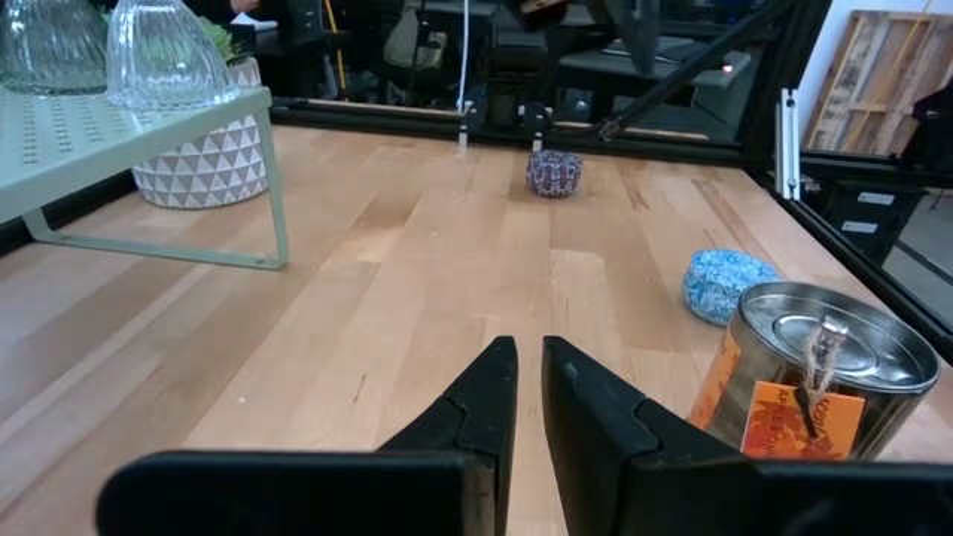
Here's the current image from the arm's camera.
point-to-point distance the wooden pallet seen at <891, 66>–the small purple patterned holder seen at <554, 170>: 3.95 meters
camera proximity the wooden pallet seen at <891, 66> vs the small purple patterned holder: The small purple patterned holder
